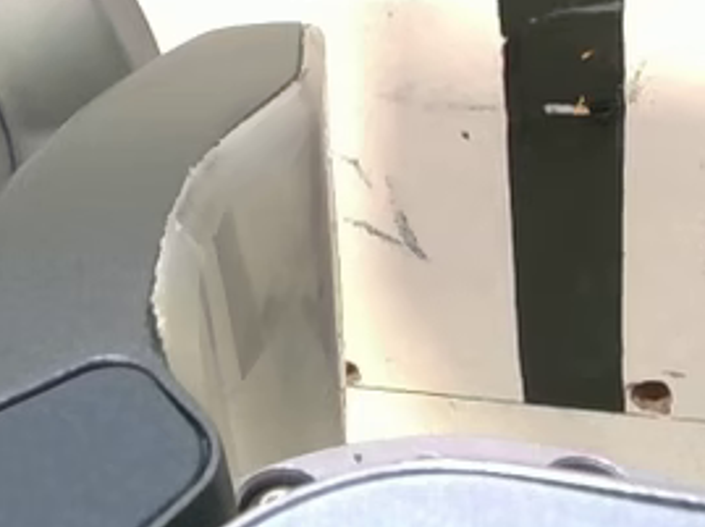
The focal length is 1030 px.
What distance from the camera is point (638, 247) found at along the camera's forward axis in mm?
190

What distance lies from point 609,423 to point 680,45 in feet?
0.278

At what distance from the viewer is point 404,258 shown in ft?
0.670

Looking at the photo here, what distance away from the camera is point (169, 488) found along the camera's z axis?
0.067 meters

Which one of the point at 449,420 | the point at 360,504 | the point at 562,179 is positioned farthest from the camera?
the point at 449,420

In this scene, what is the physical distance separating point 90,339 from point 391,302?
138 millimetres

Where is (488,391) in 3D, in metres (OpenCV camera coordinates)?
(0.028, 0.026, 0.220)

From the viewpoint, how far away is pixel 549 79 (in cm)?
17.4

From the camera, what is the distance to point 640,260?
0.629 ft

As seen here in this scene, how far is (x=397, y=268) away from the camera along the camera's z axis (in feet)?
0.676

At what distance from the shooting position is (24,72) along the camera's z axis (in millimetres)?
175

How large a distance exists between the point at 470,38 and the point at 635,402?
0.277ft

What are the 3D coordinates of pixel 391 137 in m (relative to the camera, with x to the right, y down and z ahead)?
(0.007, -0.023, 0.188)

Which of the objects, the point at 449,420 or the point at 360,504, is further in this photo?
the point at 449,420

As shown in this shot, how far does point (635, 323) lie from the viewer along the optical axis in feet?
0.656

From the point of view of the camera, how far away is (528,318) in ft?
0.674

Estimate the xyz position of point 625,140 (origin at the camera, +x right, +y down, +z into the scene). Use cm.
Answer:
(4.7, -2.2, 17.8)

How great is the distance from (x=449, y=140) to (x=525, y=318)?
42mm

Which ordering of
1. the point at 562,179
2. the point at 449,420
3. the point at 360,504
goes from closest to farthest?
1. the point at 360,504
2. the point at 562,179
3. the point at 449,420

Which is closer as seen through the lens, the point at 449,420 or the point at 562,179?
the point at 562,179

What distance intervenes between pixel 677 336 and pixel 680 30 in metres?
0.063
